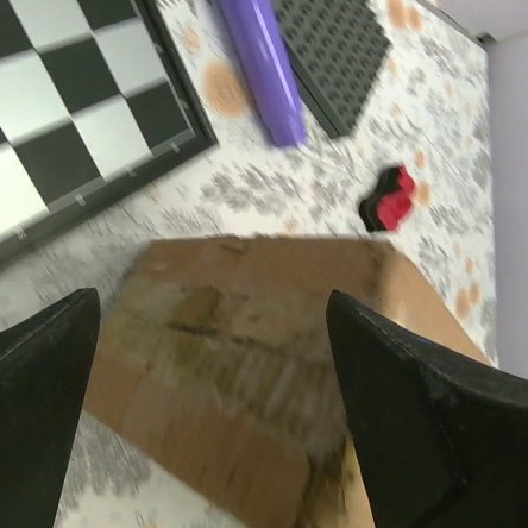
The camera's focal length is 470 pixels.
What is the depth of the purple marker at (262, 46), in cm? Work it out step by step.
Real size: about 3.1 cm
Edges: (239, 54), (281, 40)
Size in the image = sqrt((281 - 239)^2 + (54 - 40)^2) = 44 px
Distance = focal length * real size / size in the image = 470 * 3.1 / 44 = 33.1 cm
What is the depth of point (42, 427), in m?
0.103
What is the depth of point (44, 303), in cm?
24.8
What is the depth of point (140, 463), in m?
0.281
